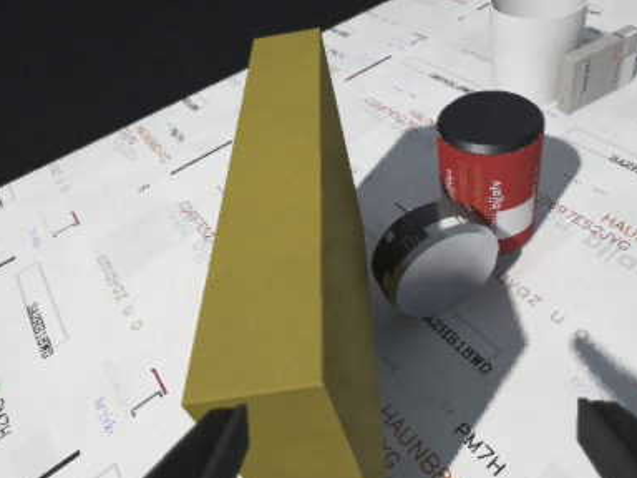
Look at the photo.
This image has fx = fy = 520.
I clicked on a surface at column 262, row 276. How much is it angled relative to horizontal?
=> 0°
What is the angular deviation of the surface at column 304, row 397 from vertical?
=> 0°
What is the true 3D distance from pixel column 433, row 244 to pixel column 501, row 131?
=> 3.6 in
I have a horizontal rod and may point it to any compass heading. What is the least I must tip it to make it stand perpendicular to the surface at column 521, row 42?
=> 3°
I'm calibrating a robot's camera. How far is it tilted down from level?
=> 46°
